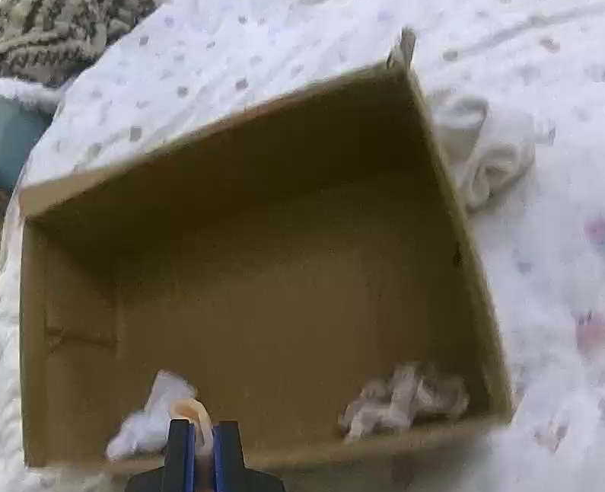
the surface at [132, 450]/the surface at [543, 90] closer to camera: surface at [132, 450]
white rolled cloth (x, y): [489, 148]
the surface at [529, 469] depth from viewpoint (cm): 21.2
